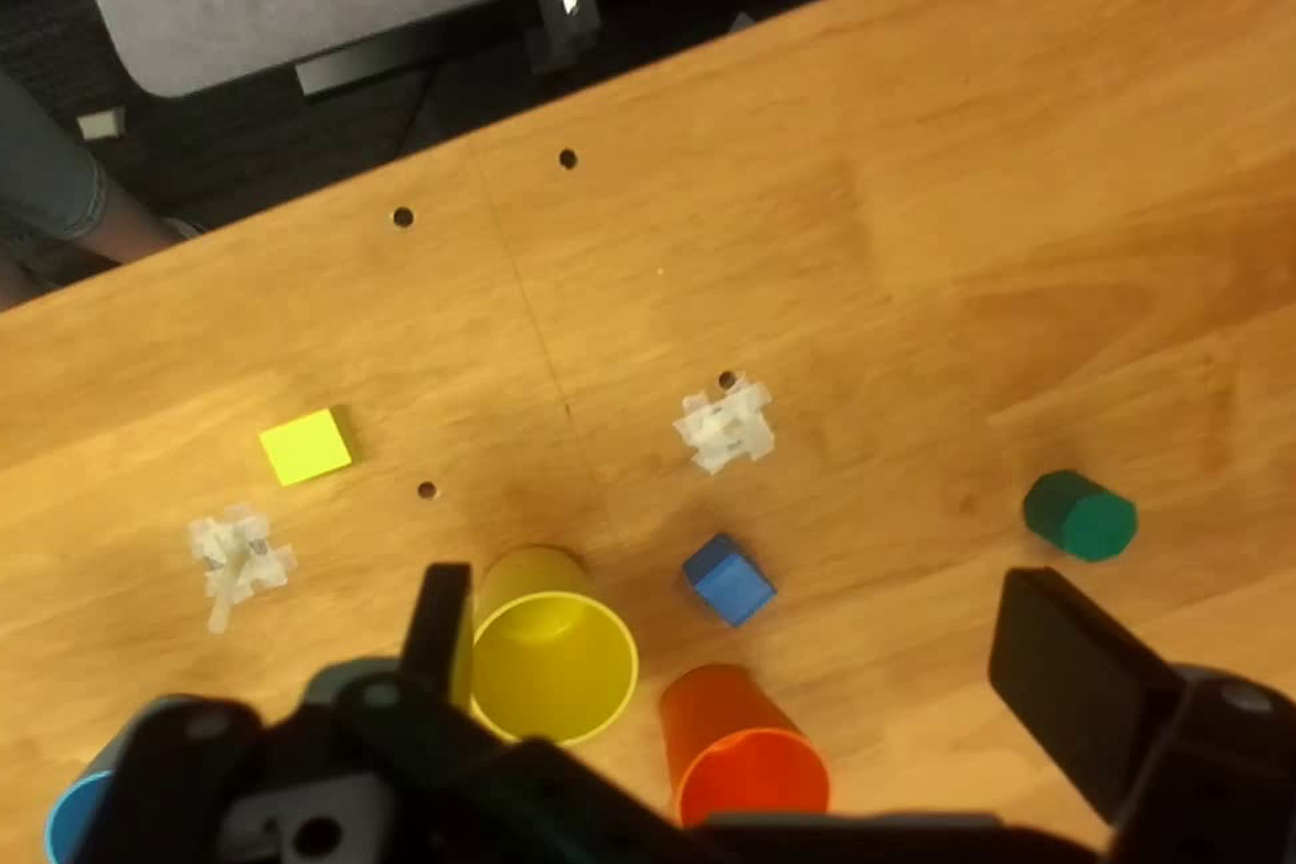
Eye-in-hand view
The green block at pixel (x=1079, y=514) is approximately 3.7cm in width.
The estimated distance from the green block at pixel (x=1079, y=514) to the yellow cup at pixel (x=552, y=641) is 27.1cm.
